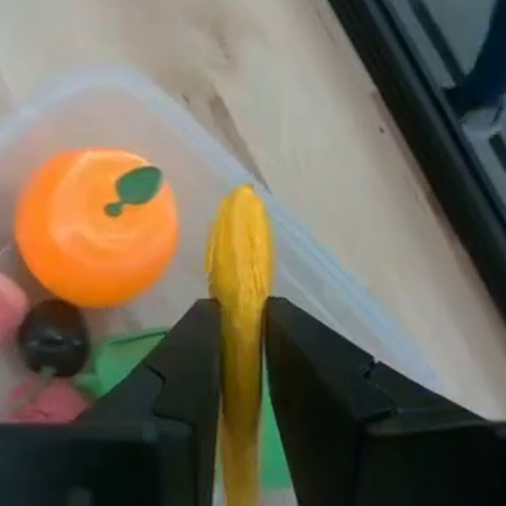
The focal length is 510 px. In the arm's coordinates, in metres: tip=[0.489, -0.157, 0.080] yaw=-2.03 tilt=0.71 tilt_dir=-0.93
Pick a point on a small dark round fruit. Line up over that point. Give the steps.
Small dark round fruit: pixel (53, 333)
Going straight down, the gripper lands at: (131, 337)
Offset right in the image ~ -0.032 m
Offset up in the image ~ -0.001 m
Image right, in the arm's axes = (cos(yaw), sin(yaw)) = (cos(-2.03), sin(-2.03)) = (-0.443, -0.896)
Image up, in the arm's axes = (-sin(yaw), cos(yaw)) = (0.896, -0.443)
Move = offset right * image right + offset up * image up = -0.032 * (-0.443, -0.896) + (-0.001) * (0.896, -0.443) = (0.013, 0.029) m
New position = tip + move = (0.489, -0.157) + (0.013, 0.029) = (0.502, -0.128) m
Length of the move = sqrt(0.013**2 + 0.029**2) = 0.032 m
Lined up before moving (within 0.02 m)? 0.032 >= 0.02, so no
